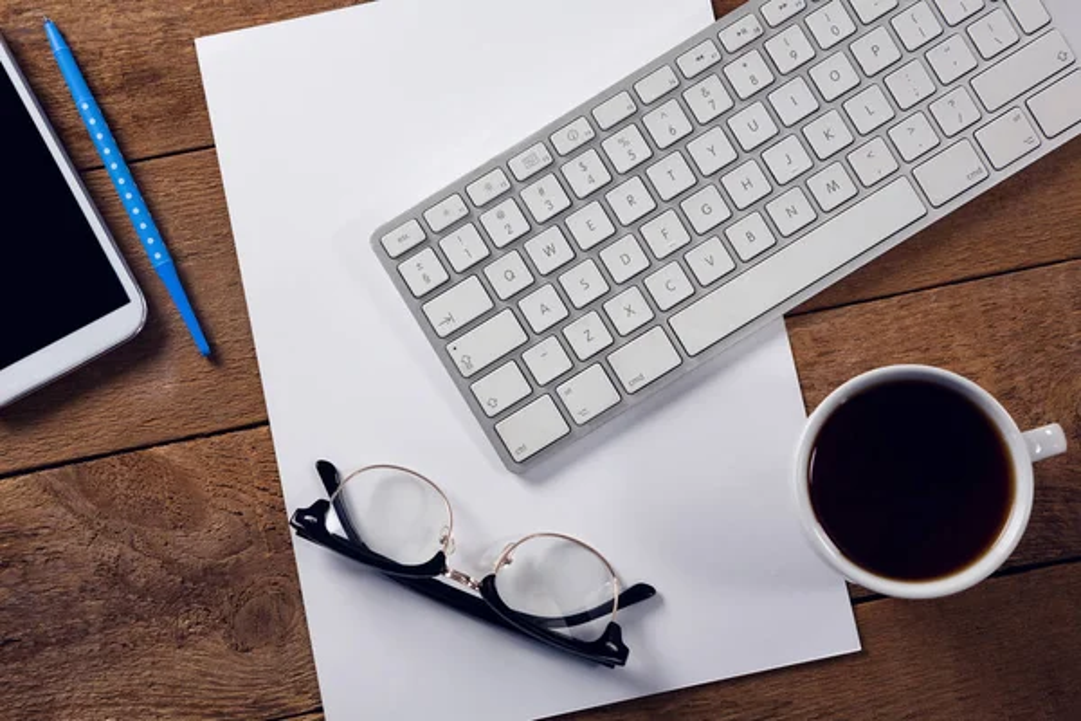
Prompt: How far is the blue pen @ [125, 184] away from the white coffee mug @ [1020, 474]?
Response: 14.5 inches

Prompt: From the camera, how far is the keyboard key @ [797, 265]?
Response: 24.9 inches

Prompt: Estimate the camera's range to the eyeglasses temple arm @ [595, 611].
Response: 25.5 inches

